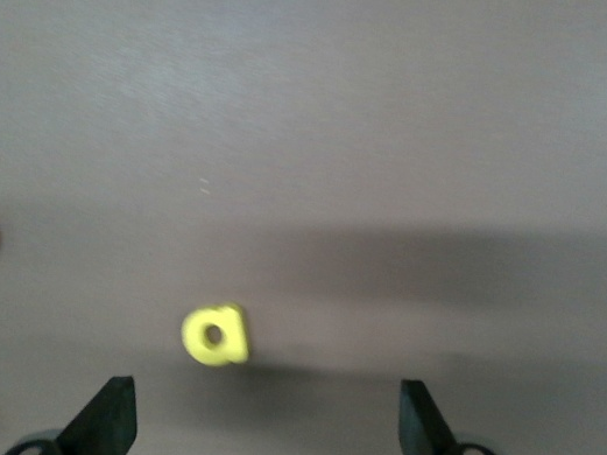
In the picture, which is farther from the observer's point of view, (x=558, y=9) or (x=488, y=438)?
(x=488, y=438)

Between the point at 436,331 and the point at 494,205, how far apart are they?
5.8cm

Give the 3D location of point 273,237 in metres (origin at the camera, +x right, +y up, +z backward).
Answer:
(-0.013, -0.004, -0.191)

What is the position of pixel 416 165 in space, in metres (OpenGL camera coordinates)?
(0.046, 0.025, -0.184)

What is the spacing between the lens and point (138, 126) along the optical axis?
0.19 meters

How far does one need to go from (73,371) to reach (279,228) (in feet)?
0.38

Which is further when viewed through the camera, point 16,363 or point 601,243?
point 16,363

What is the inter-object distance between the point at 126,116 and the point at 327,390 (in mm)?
146

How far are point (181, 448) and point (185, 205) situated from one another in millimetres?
113

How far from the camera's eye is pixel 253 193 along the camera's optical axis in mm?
189

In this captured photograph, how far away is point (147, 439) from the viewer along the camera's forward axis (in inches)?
8.17

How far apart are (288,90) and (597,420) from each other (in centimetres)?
19.4

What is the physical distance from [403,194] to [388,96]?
0.04 m

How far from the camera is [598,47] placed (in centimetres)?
17.5

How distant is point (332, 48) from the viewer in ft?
0.59

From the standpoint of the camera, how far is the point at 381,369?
0.20 metres

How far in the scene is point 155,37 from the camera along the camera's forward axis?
183 mm

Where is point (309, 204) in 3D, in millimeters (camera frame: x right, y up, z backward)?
(2, 10, -189)

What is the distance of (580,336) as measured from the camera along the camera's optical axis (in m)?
0.19

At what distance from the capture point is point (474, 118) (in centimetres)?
18.0
